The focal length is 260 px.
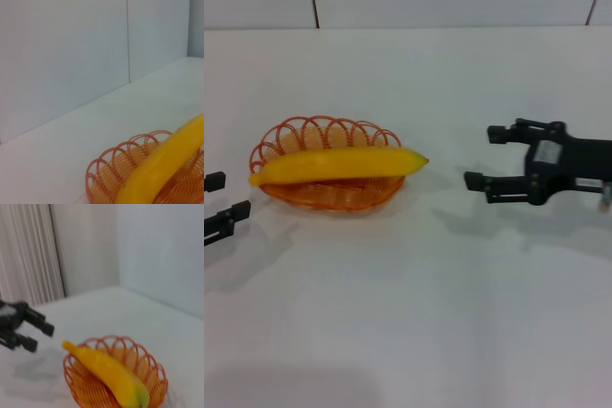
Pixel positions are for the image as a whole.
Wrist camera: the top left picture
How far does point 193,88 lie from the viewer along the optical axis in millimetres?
648

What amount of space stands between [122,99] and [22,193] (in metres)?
0.33

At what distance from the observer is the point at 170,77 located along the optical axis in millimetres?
743

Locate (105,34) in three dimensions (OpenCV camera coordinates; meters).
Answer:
(0.008, -0.153, 0.587)

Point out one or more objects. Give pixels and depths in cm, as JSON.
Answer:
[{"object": "basket", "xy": [104, 172], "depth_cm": 33.1}]

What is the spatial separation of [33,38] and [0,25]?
60 mm

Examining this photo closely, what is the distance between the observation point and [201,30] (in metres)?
0.90

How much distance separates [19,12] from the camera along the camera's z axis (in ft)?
1.40

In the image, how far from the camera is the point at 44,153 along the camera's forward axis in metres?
0.43

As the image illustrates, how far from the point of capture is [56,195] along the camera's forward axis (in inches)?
13.26

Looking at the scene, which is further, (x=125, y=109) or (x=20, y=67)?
(x=125, y=109)

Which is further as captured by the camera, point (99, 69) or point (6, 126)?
point (99, 69)

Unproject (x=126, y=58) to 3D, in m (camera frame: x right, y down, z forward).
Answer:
(0.064, -0.114, 0.668)

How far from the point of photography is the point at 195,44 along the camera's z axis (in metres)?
0.93

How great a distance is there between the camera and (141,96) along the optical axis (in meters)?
0.63

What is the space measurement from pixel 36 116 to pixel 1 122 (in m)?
0.07

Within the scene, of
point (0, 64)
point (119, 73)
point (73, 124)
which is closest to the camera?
point (0, 64)

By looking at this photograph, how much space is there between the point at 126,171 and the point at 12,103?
0.785 feet
